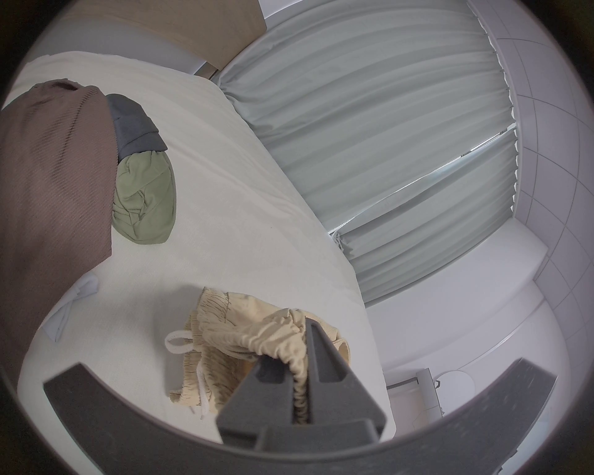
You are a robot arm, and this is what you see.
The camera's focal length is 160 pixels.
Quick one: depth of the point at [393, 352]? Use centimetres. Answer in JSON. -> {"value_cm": 150.8}
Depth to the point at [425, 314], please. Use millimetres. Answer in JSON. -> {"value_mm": 1511}
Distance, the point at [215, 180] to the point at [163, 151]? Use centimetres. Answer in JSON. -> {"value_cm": 14.4}
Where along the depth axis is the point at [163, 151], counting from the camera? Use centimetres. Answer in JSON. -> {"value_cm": 20.4}
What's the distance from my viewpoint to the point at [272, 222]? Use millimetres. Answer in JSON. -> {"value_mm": 502}
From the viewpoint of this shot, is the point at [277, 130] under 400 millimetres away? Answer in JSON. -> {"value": false}
